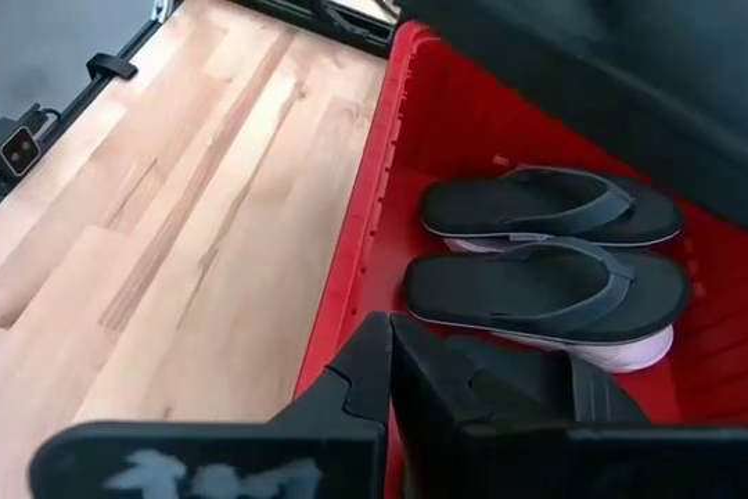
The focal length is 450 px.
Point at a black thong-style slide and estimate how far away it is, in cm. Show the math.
Location: (539, 203)
Opposite edges: (421, 210), (675, 205)
Apparent size = √((675 - 421)² + (210 - 205)²) = 254 px
Real size ≈ 28.2 cm
Distance from the camera = focal length · real size / apparent size = 450 · 28.2 / 254 = 50.0 cm
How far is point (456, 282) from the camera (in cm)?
48.3
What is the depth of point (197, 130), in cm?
58.0
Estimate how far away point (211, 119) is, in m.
0.594
